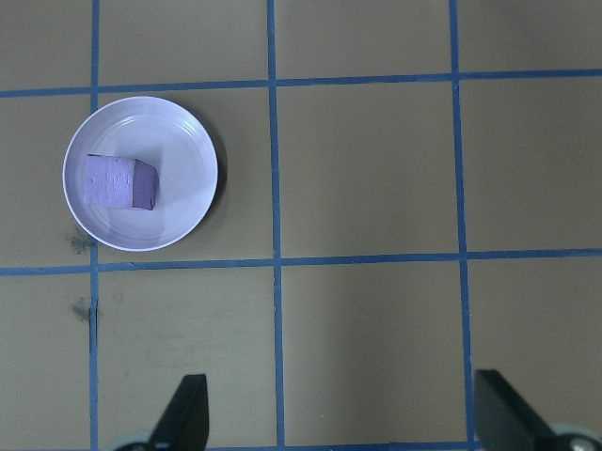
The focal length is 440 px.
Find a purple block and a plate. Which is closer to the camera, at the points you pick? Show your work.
Purple block: pixel (118, 182), depth ≈ 50.9 cm
Plate: pixel (153, 131), depth ≈ 57.7 cm
Depths: 50.9 < 57.7
Answer: purple block
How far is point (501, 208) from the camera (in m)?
0.56
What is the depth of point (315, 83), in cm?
58.1
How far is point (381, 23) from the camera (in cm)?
58.4
